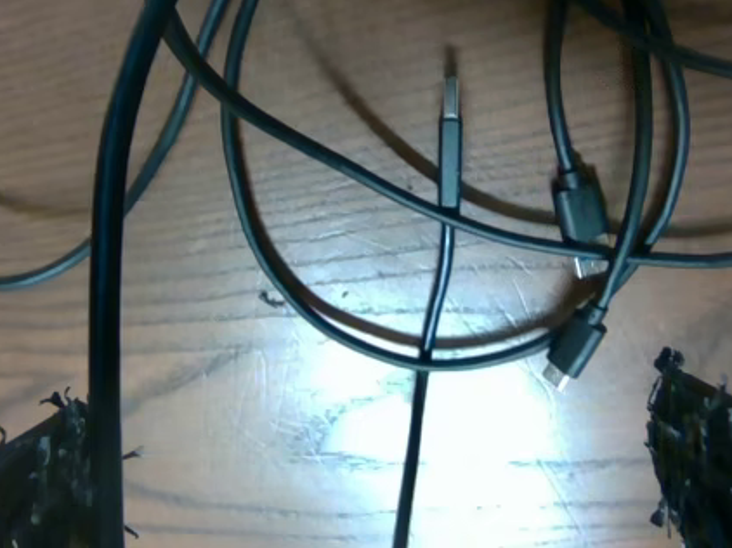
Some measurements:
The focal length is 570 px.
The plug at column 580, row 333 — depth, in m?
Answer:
About 0.180 meters.
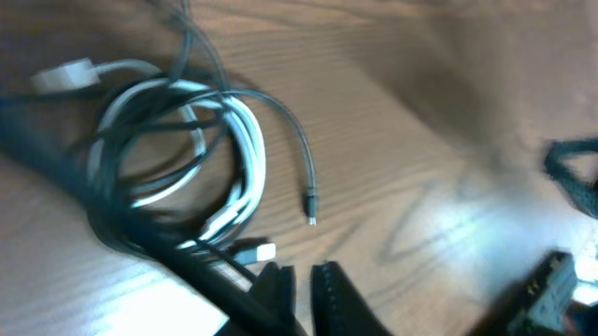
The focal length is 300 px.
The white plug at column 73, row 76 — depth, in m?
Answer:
About 0.177 meters.
